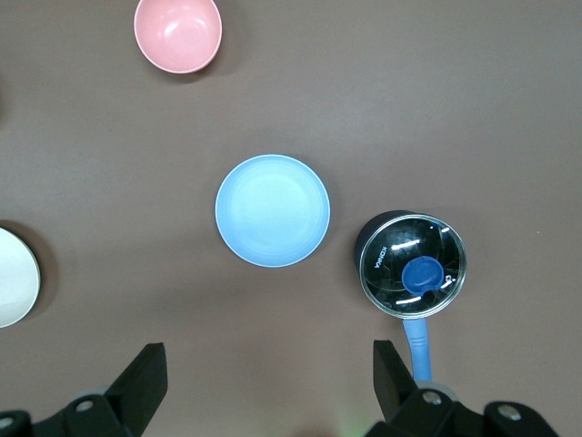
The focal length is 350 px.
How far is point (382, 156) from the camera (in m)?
0.619
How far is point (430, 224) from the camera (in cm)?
56.2
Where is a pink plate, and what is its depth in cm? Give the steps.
Pixel: (178, 32)
Edges: (135, 36), (220, 36)
Size in the image = 220 - 135 = 85 px
Actual size ~ 13.1 cm
Distance = focal length * actual size / size in the image = 350 * 13.1 / 85 = 53.9 cm
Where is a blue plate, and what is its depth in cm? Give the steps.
Pixel: (271, 199)
Edges: (215, 211), (329, 211)
Size in the image = 329 - 215 = 114 px
Actual size ~ 19.9 cm
Distance = focal length * actual size / size in the image = 350 * 19.9 / 114 = 61.1 cm
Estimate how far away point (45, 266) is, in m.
0.660
